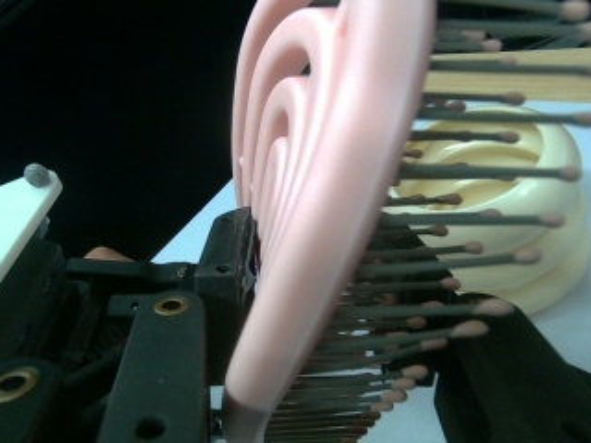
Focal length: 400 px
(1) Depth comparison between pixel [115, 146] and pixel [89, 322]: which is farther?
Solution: It would be pixel [115, 146].
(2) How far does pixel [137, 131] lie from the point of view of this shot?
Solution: 1.002 m.
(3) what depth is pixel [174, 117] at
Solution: That's 1.045 m.
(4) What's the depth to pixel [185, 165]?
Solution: It's roughly 1.104 m from the lens.
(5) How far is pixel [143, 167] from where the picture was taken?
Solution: 1.038 m, roughly.
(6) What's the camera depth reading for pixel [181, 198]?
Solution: 1.128 m or so.
